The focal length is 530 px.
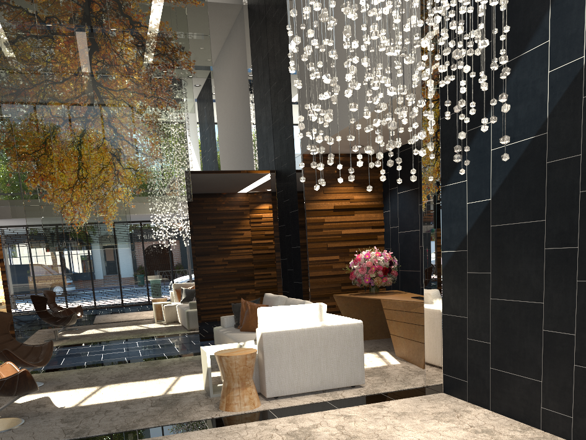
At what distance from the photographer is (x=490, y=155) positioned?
4.27 metres

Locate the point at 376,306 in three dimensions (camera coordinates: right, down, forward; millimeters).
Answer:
(1262, 1284, 8019)

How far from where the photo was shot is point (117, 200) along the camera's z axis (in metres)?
7.79

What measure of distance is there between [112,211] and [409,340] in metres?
4.49

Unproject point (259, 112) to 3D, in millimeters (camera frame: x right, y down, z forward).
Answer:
(-552, -1719, 9542)

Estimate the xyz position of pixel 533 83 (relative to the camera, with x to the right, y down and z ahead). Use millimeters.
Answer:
(1603, -878, 3889)

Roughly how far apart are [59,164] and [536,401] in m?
6.61

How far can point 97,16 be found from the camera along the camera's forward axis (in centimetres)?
796

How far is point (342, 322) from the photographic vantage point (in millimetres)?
5113

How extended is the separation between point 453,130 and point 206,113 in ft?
17.6

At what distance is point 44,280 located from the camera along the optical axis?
822cm

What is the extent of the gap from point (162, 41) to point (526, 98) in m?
5.68

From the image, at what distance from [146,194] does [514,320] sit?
5588 mm

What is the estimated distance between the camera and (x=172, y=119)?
8.15m

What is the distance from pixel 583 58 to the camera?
3.51 m

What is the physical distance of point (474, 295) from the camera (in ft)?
14.4

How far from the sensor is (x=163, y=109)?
8114 mm

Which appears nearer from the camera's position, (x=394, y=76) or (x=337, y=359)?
(x=337, y=359)

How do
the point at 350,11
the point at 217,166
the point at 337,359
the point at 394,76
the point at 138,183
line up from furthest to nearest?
the point at 217,166 > the point at 138,183 > the point at 394,76 > the point at 337,359 > the point at 350,11

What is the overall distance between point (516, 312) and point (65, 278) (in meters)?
6.80

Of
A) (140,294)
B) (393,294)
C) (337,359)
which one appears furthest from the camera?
(140,294)

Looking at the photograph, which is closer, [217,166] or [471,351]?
[471,351]

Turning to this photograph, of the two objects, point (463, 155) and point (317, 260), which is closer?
point (463, 155)
